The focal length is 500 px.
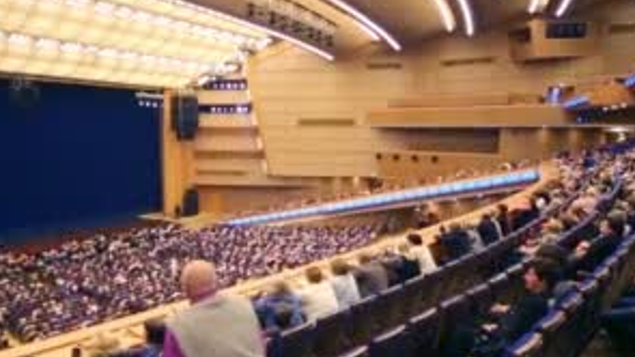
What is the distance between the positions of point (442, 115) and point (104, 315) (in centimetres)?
1705

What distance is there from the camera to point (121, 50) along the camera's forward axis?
21264mm

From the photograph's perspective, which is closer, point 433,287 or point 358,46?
point 433,287

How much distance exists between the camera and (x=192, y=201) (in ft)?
96.3

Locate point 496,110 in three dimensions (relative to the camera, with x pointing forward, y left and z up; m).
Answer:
(22.06, -7.24, 2.71)

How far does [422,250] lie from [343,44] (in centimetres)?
2045

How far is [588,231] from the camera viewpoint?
609cm

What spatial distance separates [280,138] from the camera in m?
28.7

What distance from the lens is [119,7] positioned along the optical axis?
17.5 metres

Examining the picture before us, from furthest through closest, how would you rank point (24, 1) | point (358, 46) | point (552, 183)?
point (358, 46) > point (24, 1) > point (552, 183)

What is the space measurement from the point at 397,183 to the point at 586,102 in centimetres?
917

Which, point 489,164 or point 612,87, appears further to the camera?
point 489,164

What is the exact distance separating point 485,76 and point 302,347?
22772mm

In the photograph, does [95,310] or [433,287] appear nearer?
[433,287]

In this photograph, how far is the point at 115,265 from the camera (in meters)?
17.9

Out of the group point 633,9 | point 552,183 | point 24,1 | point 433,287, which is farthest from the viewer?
point 633,9

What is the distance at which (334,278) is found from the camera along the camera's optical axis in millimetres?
4037

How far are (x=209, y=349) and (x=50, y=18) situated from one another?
62.0ft

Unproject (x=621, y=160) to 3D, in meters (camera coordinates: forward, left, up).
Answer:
(15.20, -8.40, 0.43)

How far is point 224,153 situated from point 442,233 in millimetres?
25189

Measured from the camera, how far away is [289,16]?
60.4ft

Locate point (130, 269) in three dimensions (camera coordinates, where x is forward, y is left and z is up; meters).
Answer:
(16.81, 6.64, -3.24)

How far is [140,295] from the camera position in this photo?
13.2 meters
